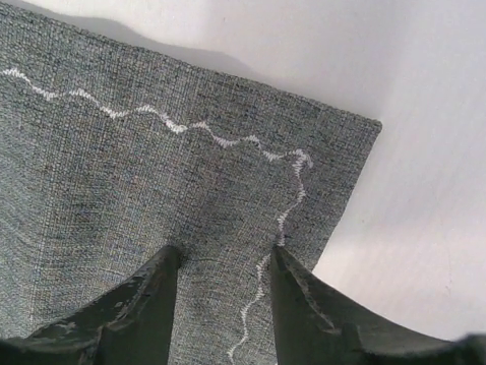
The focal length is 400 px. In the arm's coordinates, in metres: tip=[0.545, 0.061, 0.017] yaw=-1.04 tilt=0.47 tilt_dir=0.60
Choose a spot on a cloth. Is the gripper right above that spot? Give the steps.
Cloth: pixel (66, 150)
Where the gripper would land: (222, 249)
Offset right in the picture ≈ -0.054 m
Offset up in the picture ≈ 0.038 m
Picture right, in the arm's axes = (cos(yaw), sin(yaw)) = (cos(-1.04), sin(-1.04)) = (0.506, -0.862)
Picture up, in the arm's axes = (-sin(yaw), cos(yaw)) = (0.862, 0.506)
Move = offset right × picture right + offset up × picture up = -0.054 × (0.506, -0.862) + 0.038 × (0.862, 0.506) = (0.005, 0.066) m
Goal = tip + move = (0.545, 0.061) + (0.005, 0.066) = (0.550, 0.127) m
Distance to move = √(0.005² + 0.066²) = 0.066 m
Lined up (within 0.02 m)? 0.066 ≥ 0.02, so no
